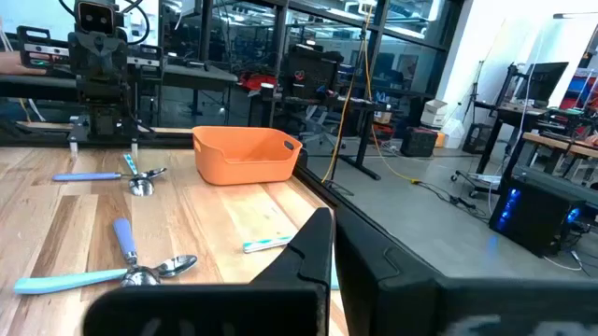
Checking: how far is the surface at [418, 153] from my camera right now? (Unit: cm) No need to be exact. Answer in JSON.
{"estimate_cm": 458}
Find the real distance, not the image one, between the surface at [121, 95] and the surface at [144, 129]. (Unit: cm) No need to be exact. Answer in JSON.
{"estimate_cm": 13}
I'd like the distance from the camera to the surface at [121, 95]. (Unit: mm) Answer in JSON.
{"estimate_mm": 611}
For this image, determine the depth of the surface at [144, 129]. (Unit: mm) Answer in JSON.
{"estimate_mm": 725}
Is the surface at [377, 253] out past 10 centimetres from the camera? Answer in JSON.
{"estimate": false}
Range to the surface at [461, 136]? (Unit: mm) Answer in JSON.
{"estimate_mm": 5365}
